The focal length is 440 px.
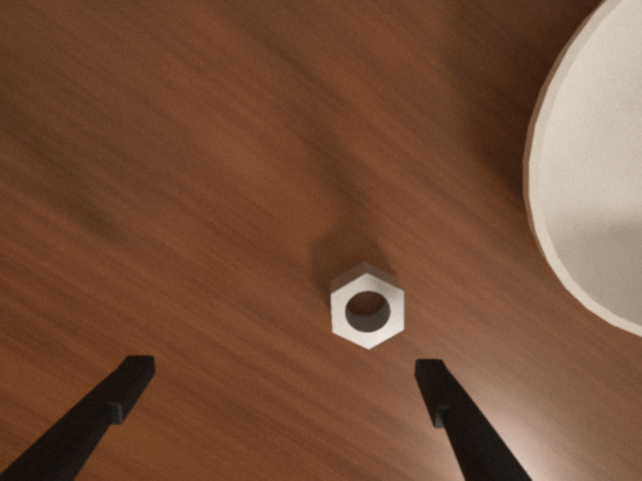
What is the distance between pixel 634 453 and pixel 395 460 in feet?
0.333

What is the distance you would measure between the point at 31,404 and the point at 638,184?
0.821ft

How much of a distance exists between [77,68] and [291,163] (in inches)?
3.09

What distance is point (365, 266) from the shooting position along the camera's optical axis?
15.9cm

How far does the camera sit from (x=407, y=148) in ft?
0.503

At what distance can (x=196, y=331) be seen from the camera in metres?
0.173

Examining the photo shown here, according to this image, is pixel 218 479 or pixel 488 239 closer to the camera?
pixel 488 239

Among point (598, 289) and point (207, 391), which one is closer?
point (598, 289)

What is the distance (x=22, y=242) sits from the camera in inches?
6.47

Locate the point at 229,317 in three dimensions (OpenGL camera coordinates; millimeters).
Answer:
(-36, -30, -172)

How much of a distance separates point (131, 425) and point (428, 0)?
0.654 ft

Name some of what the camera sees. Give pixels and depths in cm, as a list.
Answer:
- nut [376,322]: 16.3 cm

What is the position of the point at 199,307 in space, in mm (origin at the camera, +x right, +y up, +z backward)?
(-48, -26, -171)

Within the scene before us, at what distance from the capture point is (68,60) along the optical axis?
0.147 m

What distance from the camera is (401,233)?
0.530 ft

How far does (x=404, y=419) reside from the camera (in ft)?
0.601

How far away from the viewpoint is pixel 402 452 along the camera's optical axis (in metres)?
0.188

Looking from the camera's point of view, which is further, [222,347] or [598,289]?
[222,347]
